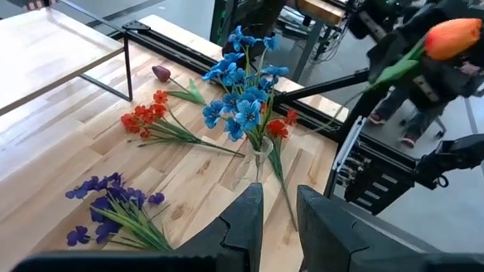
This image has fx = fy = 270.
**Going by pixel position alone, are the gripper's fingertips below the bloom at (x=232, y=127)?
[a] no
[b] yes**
[b]

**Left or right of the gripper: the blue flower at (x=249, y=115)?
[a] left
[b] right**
[a]

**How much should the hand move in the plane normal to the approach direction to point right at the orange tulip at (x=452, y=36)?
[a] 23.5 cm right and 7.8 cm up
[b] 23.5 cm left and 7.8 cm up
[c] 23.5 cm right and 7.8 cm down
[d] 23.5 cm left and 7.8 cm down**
[a]

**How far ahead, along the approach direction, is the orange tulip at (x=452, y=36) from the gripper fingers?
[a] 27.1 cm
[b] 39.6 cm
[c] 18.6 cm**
[a]

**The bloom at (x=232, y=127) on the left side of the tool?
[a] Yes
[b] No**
[a]

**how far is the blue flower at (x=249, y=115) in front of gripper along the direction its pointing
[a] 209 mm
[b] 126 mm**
[a]

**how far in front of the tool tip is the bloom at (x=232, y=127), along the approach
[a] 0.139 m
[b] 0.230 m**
[b]

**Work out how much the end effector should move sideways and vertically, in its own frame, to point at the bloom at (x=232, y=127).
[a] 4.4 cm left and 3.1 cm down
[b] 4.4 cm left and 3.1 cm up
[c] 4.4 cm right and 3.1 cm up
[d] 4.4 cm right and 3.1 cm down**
[a]

